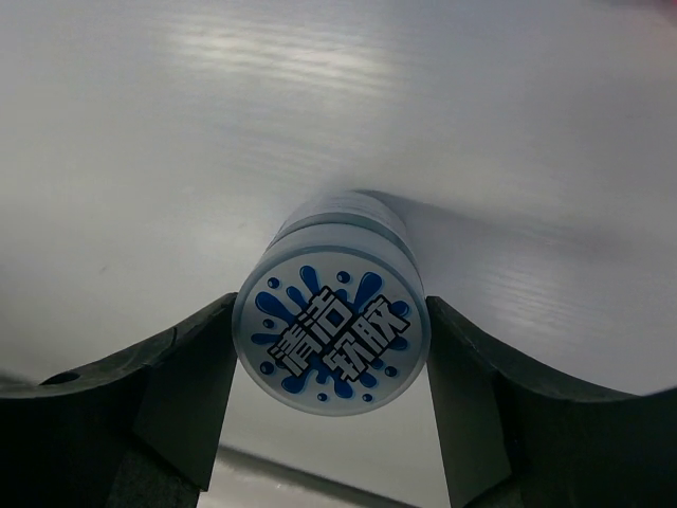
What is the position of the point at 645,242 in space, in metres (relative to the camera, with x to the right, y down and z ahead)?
(0.130, -0.004, 0.180)

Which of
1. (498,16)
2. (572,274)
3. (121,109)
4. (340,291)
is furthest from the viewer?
(121,109)

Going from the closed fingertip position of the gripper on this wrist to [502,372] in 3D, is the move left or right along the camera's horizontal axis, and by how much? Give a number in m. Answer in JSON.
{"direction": "right", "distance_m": 0.036}

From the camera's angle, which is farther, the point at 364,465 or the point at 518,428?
the point at 364,465

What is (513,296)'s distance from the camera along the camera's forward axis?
0.200 metres

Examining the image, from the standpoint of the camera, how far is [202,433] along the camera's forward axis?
10.8 cm

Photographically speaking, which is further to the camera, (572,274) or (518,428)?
(572,274)

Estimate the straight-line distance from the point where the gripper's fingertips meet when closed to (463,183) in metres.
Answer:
0.086

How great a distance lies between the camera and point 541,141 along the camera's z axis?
0.175 metres

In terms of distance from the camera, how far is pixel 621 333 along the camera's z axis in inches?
7.68

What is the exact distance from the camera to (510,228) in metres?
0.190

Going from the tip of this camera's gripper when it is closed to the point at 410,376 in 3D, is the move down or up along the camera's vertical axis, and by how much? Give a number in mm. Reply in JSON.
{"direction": "down", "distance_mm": 20}

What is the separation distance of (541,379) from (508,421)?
0.012 meters

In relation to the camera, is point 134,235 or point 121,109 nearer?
point 121,109

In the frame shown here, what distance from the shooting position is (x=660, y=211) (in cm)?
17.4

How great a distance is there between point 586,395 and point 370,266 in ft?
0.216

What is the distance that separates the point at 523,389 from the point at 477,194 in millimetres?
134

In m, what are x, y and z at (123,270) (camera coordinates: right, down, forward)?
(-0.134, 0.012, 0.246)

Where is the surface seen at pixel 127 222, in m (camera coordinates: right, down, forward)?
(-0.125, -0.016, 0.234)

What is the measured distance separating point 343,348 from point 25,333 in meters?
0.272

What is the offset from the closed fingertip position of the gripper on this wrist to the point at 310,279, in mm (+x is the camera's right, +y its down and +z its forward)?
(-5, -11, -27)

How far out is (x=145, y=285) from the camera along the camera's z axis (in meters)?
0.246

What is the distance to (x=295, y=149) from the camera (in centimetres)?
19.9

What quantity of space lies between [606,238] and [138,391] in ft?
0.621

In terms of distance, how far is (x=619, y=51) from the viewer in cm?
15.9

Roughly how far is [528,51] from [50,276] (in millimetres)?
294

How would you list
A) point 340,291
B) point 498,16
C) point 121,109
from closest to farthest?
point 340,291 → point 498,16 → point 121,109
